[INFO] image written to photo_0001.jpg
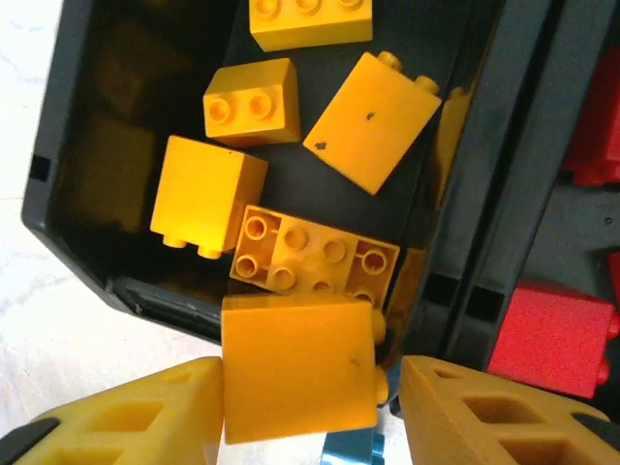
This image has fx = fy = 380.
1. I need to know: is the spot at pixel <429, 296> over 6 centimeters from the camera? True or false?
True.
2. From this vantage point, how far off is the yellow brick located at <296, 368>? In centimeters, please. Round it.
9
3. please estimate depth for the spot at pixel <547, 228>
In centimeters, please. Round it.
15
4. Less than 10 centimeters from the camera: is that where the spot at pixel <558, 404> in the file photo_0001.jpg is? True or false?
True.
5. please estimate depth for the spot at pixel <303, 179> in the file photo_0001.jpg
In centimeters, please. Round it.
17
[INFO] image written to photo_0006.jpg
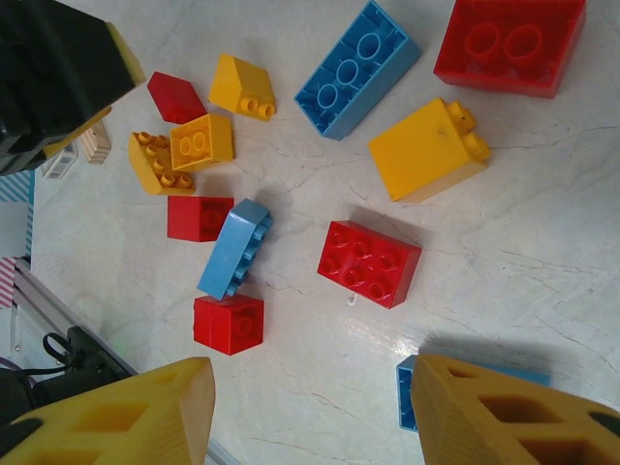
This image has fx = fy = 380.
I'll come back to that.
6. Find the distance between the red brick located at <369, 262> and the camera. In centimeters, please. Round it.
20
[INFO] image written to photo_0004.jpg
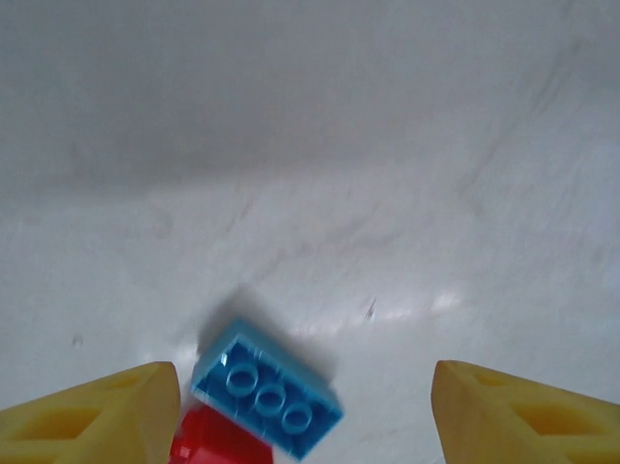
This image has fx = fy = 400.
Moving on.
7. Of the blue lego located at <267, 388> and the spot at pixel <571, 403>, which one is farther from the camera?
blue lego located at <267, 388>
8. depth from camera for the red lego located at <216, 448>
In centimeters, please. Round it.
17
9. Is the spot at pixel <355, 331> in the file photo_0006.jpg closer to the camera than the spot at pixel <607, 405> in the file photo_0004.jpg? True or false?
False.
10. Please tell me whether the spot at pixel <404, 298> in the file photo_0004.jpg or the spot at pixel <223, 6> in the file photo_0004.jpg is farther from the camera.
spot at pixel <404, 298> in the file photo_0004.jpg
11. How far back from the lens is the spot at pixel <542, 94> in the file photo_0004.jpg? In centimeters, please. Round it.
19
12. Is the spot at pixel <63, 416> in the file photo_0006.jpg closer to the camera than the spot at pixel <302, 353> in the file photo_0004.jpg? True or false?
True.
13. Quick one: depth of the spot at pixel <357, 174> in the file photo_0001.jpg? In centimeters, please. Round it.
13
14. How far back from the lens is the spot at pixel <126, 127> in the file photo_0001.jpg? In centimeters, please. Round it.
13
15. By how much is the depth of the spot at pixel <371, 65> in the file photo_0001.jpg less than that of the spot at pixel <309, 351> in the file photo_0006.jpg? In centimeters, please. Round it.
12
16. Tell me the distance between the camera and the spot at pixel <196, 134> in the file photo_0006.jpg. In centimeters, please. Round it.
27
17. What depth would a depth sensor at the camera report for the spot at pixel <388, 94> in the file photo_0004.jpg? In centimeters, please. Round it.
18
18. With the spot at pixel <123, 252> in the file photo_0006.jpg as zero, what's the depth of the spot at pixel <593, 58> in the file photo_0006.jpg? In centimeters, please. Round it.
-23
